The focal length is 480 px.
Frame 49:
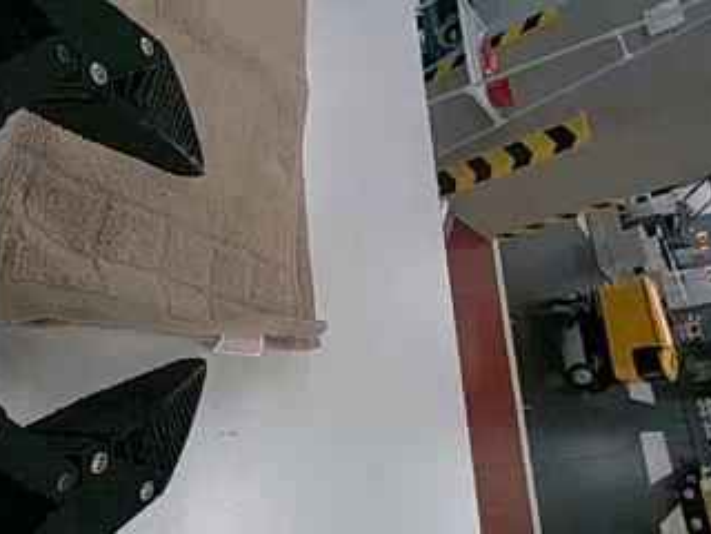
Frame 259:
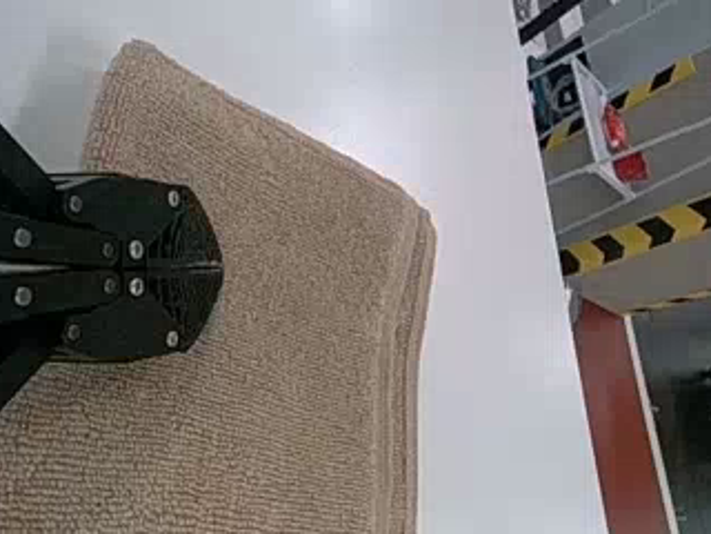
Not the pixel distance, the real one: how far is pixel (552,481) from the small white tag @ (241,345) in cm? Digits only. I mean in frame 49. 320.7
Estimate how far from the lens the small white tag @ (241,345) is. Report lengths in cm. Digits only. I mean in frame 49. 25.7
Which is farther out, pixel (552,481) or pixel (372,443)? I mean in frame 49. pixel (552,481)
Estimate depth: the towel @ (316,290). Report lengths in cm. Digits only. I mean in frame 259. 24.7
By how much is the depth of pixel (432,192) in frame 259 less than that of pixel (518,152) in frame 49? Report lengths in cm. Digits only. 177.5
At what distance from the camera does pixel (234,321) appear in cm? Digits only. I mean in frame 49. 24.5
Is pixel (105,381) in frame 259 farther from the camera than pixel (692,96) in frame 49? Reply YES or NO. NO
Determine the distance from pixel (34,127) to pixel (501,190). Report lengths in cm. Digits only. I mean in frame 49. 235.5
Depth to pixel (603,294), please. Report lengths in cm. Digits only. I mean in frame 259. 229.4
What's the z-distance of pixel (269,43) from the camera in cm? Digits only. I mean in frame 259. 28.9
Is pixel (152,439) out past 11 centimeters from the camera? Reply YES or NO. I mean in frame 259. YES
